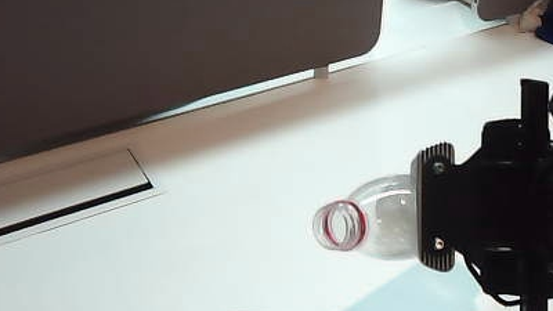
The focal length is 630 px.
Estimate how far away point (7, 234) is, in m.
0.68
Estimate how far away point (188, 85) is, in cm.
83.1
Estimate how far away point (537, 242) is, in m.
0.40
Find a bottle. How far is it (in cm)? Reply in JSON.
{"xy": [372, 223], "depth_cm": 40.4}
